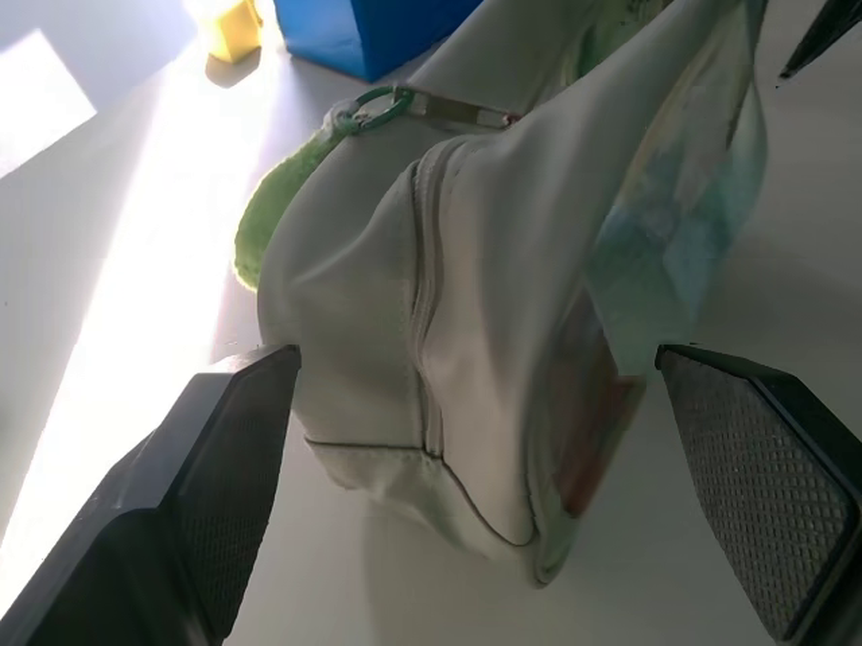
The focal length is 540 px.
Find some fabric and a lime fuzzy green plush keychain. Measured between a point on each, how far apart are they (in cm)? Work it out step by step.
Fabric: at (428, 261), depth ≈ 10.9 cm
Lime fuzzy green plush keychain: at (337, 128), depth ≈ 14.9 cm
Difference in the image plane ≈ 5.0 cm
Depth difference = 14.9 − 10.9 = 4.0 cm
Distance = √(difference in the image plane² + depth difference²) = √(5.0² + 4.0²) = 6.4 cm
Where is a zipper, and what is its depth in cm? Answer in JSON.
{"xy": [428, 171], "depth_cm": 10.8}
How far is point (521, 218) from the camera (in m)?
0.100
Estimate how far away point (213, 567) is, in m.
0.066
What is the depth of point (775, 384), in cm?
7.4
